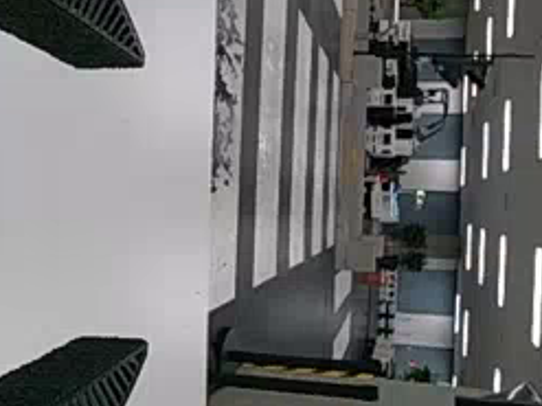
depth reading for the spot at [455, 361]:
10.98 m
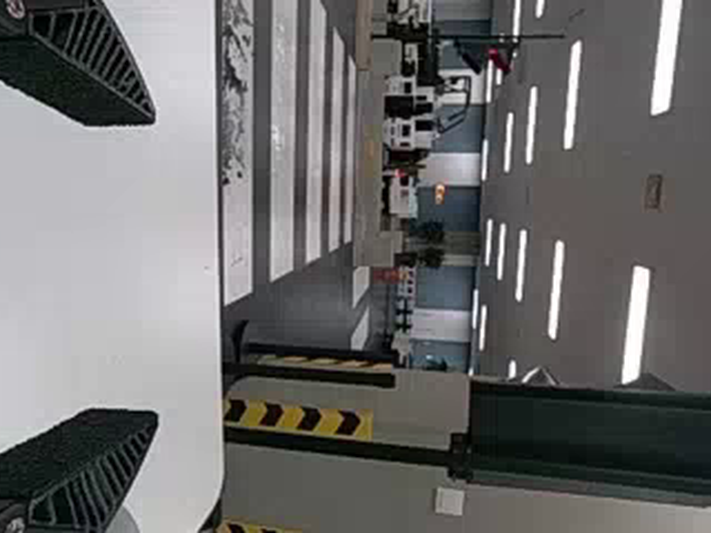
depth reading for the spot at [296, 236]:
3.74 m
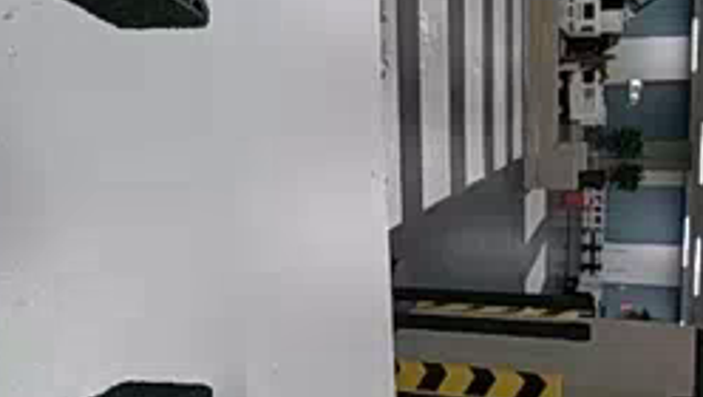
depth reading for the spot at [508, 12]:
5.28 m
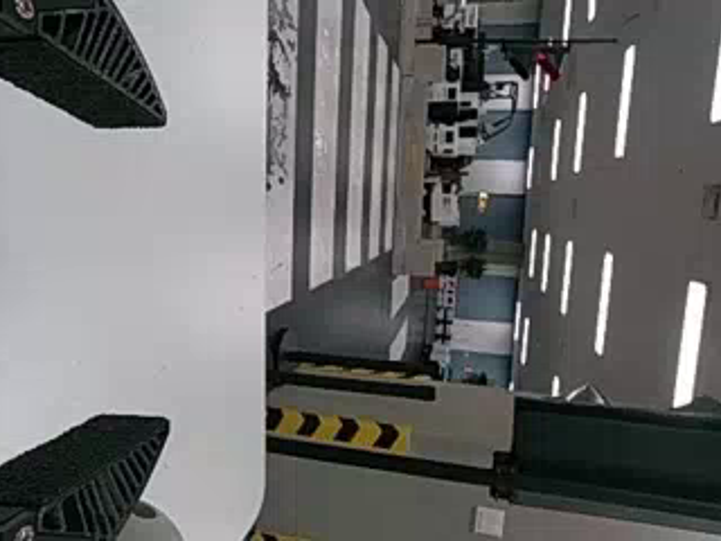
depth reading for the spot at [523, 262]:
11.14 m
